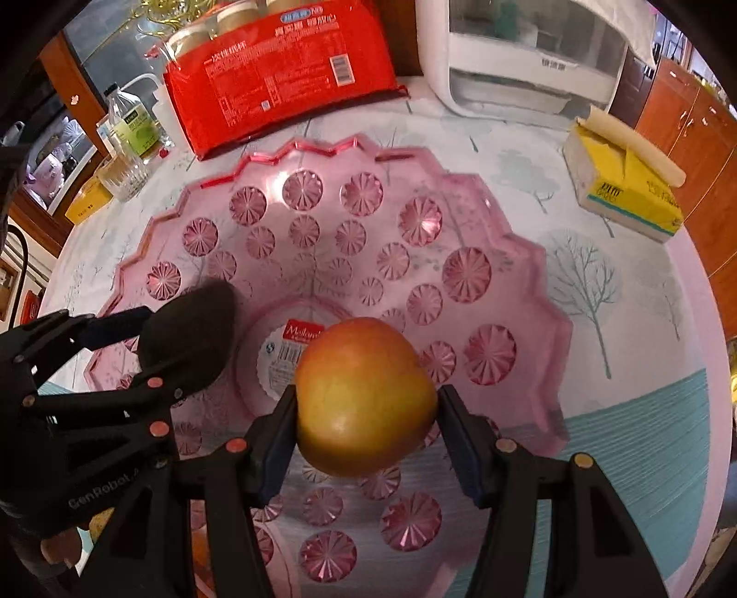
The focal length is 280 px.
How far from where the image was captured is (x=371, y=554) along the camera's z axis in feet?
0.287

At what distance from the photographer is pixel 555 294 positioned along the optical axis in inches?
6.77

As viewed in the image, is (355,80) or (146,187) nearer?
(355,80)

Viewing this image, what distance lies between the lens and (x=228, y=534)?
0.040 metres

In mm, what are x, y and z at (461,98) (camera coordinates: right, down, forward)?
(108, -256, 243)

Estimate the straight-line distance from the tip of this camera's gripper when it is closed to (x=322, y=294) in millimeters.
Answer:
85

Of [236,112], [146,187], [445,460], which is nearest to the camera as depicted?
[445,460]

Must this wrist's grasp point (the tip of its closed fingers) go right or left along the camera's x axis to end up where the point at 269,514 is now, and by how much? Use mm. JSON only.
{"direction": "left", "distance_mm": 54}

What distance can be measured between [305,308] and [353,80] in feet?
0.954

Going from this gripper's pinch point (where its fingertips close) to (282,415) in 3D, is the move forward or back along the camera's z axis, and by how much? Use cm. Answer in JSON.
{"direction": "back", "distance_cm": 4.0}

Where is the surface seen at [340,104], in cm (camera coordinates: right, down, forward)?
(-3.8, -27.8, 28.9)

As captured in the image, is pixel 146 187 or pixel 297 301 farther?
pixel 146 187

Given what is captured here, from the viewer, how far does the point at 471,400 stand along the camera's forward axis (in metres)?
0.119

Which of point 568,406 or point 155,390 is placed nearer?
point 155,390

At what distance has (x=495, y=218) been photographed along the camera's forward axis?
125mm

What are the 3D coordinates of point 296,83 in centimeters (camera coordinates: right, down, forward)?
(-8.5, -27.5, 23.9)

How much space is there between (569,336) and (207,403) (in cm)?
21.7

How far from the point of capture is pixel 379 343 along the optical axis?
100 millimetres

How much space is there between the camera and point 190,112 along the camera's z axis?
0.225 meters

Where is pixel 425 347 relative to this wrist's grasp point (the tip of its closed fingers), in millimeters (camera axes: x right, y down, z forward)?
(30, -20, 21)

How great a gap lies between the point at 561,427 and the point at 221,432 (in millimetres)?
192

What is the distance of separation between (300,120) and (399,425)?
374 mm

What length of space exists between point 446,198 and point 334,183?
3.01 inches

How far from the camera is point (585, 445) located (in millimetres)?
130

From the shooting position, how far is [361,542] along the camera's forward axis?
0.095 meters

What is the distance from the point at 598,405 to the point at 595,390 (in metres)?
0.011

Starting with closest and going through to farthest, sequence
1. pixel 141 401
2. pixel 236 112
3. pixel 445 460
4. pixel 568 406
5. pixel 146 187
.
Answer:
pixel 141 401 → pixel 445 460 → pixel 568 406 → pixel 236 112 → pixel 146 187
